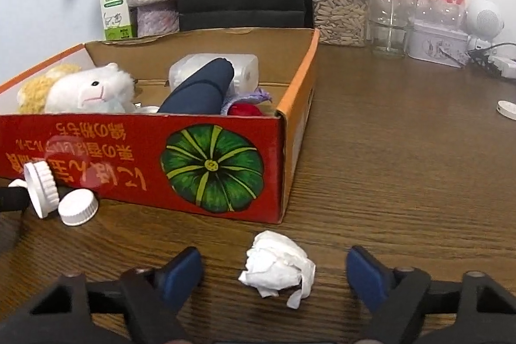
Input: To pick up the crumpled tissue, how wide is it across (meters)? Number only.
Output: 0.034
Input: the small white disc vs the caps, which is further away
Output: small white disc
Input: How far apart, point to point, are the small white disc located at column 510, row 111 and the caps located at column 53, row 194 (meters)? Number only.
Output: 0.476
